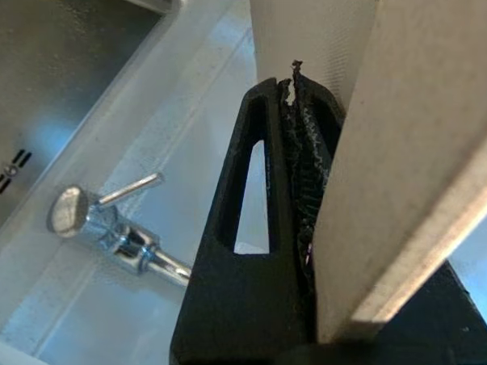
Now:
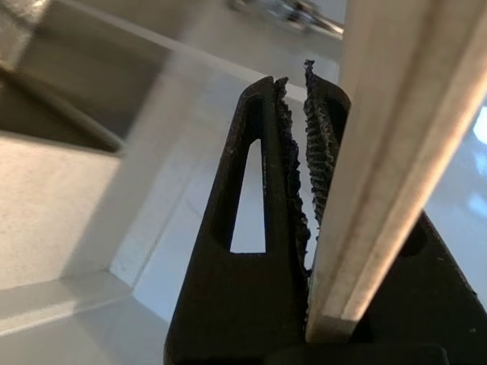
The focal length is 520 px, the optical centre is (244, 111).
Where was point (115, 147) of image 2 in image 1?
out of view
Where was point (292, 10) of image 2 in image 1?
[126, 241]
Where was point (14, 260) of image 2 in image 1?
out of view
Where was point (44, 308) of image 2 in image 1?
out of view
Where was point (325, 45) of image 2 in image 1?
[164, 283]
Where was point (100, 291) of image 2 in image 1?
out of view
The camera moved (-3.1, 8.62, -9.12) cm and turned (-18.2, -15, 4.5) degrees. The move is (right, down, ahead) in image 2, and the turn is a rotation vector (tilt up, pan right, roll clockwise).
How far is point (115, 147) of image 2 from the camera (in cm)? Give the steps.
In image 1: out of view, so can't triangulate
Depth ~ 62.1 cm
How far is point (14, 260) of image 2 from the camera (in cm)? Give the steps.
In image 1: out of view, so can't triangulate
Depth ~ 51.4 cm
